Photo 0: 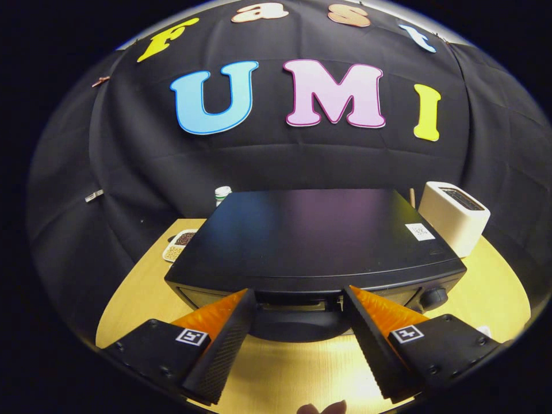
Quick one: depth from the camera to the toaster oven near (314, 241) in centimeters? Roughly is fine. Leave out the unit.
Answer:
19
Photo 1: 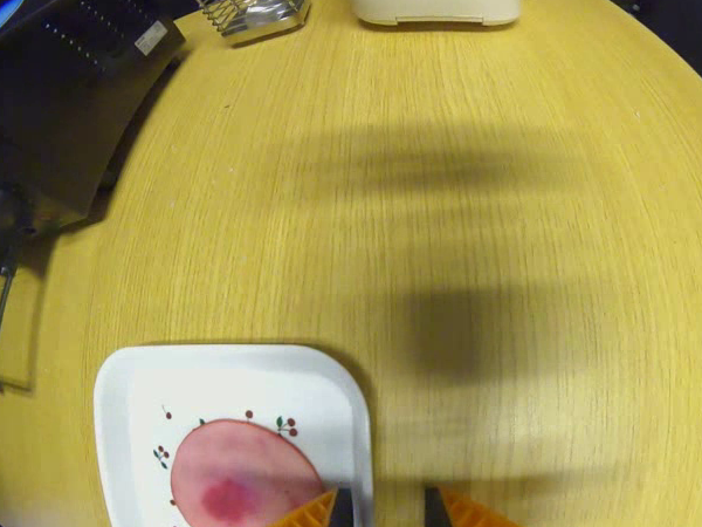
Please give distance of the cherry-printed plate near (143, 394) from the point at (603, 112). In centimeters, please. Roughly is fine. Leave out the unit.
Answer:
32
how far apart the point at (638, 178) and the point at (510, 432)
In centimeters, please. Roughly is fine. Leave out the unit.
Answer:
16
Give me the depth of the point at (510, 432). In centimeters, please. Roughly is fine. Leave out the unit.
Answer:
13
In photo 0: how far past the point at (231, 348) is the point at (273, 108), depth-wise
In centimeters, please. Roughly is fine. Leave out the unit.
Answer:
50
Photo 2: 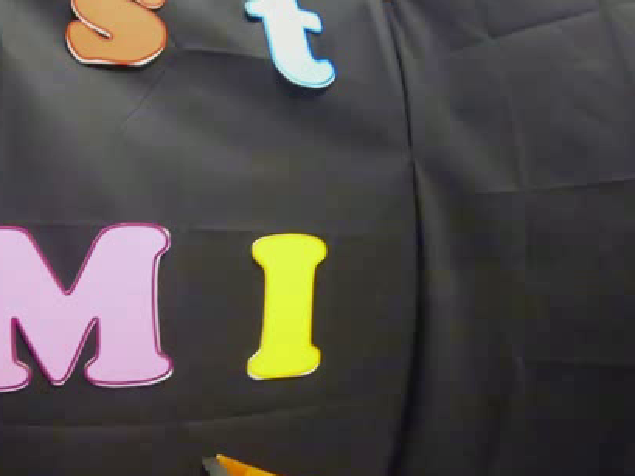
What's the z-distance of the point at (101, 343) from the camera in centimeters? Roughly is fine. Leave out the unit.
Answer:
79
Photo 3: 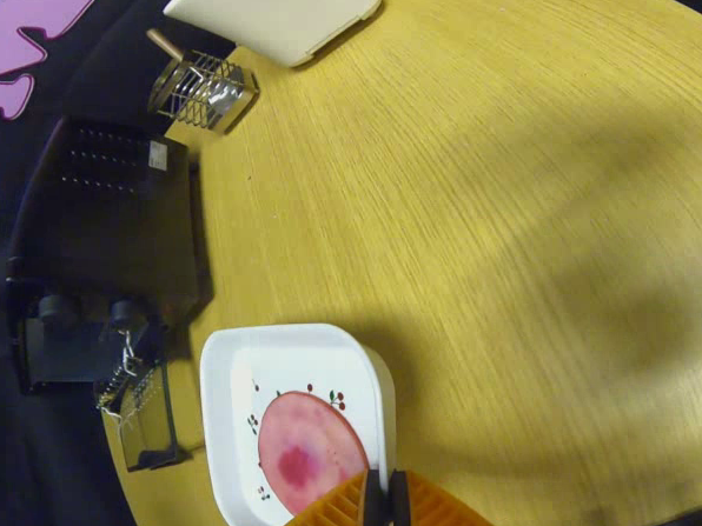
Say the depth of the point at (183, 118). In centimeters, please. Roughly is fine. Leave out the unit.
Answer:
39
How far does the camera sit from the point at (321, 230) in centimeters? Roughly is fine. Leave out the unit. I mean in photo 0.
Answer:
21
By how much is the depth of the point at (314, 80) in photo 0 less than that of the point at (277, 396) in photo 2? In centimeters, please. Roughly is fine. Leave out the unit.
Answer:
46
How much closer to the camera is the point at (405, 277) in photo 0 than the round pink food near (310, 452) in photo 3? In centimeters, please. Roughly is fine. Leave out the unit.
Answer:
5
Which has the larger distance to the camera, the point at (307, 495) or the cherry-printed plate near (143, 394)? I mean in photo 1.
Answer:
cherry-printed plate near (143, 394)
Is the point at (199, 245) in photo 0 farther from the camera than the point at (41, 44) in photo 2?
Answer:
No.
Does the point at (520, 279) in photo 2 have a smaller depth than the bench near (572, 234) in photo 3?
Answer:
No.
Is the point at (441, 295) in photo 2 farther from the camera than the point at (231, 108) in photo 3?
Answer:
Yes.
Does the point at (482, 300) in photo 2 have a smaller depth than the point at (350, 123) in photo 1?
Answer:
No.
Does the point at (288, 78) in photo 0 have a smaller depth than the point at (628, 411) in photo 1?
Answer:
No.
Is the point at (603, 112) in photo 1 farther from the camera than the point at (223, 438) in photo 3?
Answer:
No.
